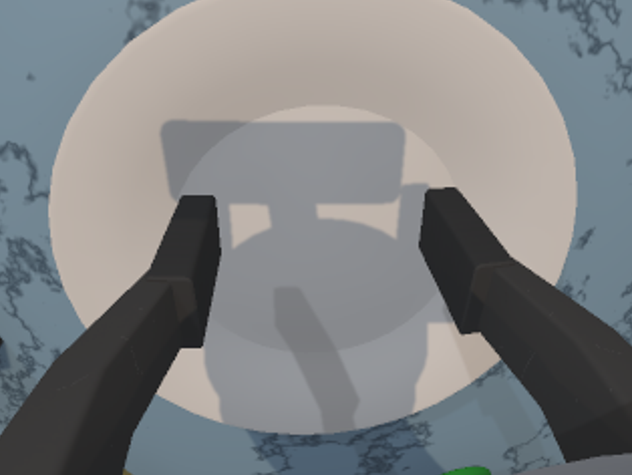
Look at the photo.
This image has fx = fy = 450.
- Under 7.9 inches from the camera, the plate seen at (312, 190)?
a: No
b: Yes
- b
- need distance the plate seen at (312, 190) to point (395, 455)
a: 3.6 inches
b: 1.8 inches
c: 7.3 inches
- c
- Tell me the distance between the camera and point (616, 252).
a: 7.2 inches
b: 14.1 inches
- a
- Estimate how far from the lens point (614, 168) is.
a: 4.1 inches
b: 6.2 inches
- b
- Can you tell me whether point (365, 254) or point (395, 455) is closer to the camera?
a: point (365, 254)
b: point (395, 455)
- a
- Based on this photo, what's the distance between point (365, 254) and point (447, 135)?
a: 3.1 inches
b: 2.0 inches
c: 4.9 inches
d: 7.5 inches
- b
- what is the distance from camera to point (77, 270) minus the distance to point (331, 43)
a: 0.7 inches
b: 1.7 inches
c: 1.1 inches
- c
- what is distance of point (447, 135) to the camera
a: 5.4 inches
b: 9.7 inches
- a
